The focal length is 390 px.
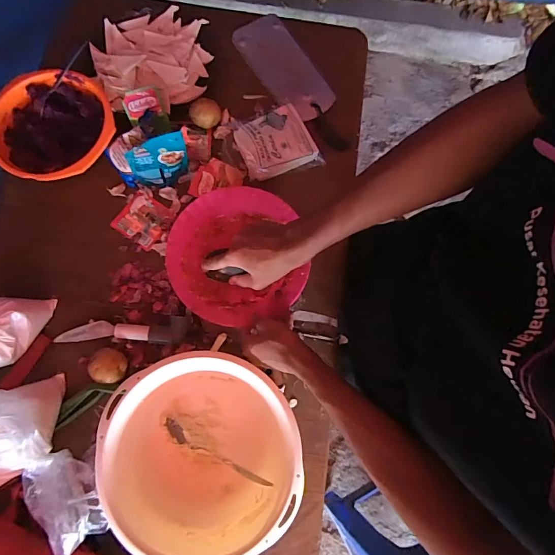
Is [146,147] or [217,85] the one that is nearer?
[146,147]

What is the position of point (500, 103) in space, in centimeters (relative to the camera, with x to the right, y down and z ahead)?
(16.8, -13.2, 29.5)

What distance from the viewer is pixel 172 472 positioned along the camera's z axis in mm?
564

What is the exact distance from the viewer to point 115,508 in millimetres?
480

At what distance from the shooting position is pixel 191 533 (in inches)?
20.22

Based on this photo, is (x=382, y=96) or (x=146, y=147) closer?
(x=146, y=147)

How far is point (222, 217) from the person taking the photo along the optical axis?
63.1cm

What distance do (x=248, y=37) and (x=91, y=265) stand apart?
0.515 metres

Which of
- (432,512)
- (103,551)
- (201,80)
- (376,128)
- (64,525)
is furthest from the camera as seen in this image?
(376,128)

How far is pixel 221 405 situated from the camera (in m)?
0.595

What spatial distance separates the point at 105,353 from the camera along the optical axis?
0.570 metres

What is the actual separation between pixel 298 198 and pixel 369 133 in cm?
110.4

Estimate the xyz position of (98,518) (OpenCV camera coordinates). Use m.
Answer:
(-0.227, 0.304, 0.498)

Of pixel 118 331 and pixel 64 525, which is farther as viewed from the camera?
pixel 118 331

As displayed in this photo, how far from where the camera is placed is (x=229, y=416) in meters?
0.592

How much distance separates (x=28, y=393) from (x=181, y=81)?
558mm

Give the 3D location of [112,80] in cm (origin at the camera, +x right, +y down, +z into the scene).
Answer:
(-29.7, -35.5, 67.6)

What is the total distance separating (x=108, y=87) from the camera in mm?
676

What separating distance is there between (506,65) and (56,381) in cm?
199.7

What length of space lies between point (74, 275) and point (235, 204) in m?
0.290

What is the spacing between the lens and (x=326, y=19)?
1.552 m

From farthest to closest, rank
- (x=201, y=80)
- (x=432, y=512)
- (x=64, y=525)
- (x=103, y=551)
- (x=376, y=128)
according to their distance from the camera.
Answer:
(x=376, y=128)
(x=201, y=80)
(x=103, y=551)
(x=64, y=525)
(x=432, y=512)

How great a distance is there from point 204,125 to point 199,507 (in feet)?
1.995
